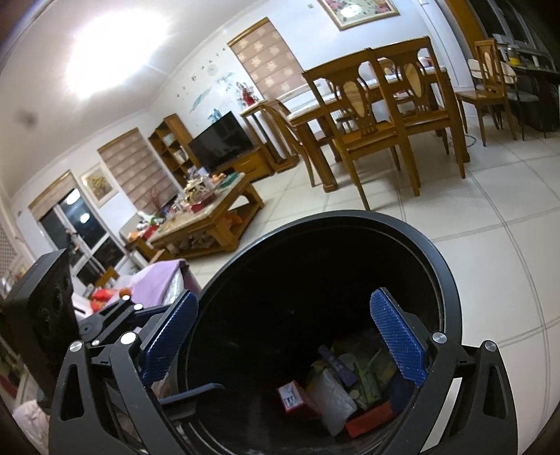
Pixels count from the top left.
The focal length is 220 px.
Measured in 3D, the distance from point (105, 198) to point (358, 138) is 404 cm.
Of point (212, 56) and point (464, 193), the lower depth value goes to point (464, 193).
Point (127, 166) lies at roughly 333 cm from the camera.
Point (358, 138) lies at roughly 119 cm from the camera.
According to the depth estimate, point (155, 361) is 6 cm from the camera.
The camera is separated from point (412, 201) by 127 cm.
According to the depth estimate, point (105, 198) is 293 cm from the camera.
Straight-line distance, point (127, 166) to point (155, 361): 464 cm.
